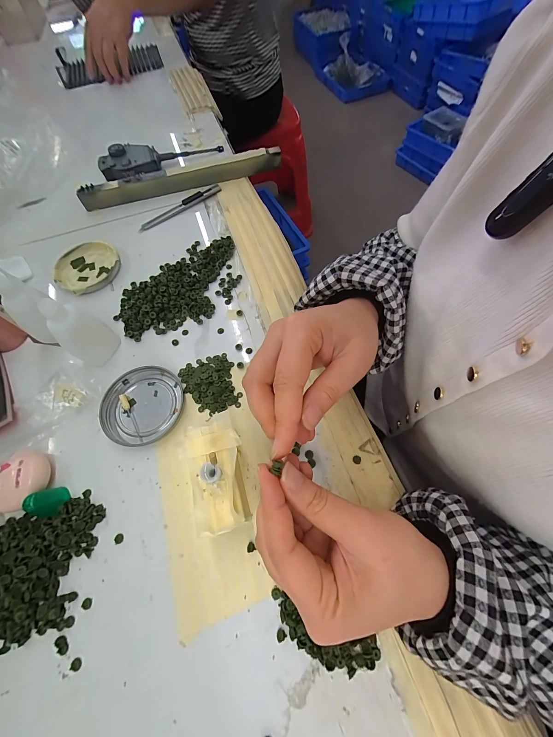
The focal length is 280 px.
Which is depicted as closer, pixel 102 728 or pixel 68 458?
pixel 102 728

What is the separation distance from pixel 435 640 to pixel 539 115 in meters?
0.30

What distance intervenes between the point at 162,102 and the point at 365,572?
96.4 cm

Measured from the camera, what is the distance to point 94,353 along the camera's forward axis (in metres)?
0.29

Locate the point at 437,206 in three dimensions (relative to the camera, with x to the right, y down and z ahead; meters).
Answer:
(0.149, -0.150, 0.259)

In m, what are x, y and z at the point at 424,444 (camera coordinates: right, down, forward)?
(0.140, 0.072, 0.264)

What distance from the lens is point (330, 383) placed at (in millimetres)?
177

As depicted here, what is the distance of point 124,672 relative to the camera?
7.75 inches

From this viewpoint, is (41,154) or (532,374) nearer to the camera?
(532,374)

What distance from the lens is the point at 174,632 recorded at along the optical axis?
0.671 ft

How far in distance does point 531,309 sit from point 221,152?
50.5 centimetres

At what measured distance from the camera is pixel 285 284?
0.33 m

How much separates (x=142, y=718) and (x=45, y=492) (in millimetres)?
174

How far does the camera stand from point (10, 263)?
1.203 ft

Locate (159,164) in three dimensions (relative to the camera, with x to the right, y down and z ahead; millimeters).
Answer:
(-186, -325, 446)

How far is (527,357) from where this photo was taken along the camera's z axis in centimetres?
16.2

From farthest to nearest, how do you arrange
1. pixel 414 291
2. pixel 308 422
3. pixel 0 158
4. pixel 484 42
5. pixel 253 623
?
pixel 484 42 → pixel 0 158 → pixel 414 291 → pixel 253 623 → pixel 308 422

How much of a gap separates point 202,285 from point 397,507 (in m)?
0.30

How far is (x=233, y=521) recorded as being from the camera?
20.4 centimetres

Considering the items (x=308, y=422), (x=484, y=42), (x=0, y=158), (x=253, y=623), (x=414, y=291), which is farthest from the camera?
(x=484, y=42)

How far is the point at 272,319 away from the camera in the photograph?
0.31 meters

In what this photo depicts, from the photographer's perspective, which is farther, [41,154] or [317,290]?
[41,154]

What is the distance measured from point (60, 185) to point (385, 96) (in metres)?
2.48
